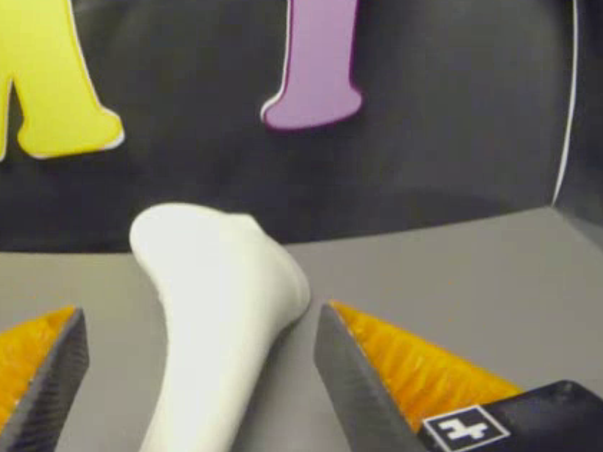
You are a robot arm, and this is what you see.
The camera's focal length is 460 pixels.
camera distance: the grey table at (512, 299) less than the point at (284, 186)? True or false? True
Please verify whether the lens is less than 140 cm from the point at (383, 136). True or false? True
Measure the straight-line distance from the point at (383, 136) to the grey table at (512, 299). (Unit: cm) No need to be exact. 49 cm
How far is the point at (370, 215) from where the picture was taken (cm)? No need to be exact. 78 cm
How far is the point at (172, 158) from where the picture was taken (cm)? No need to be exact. 65 cm
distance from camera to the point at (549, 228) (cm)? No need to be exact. 31 cm
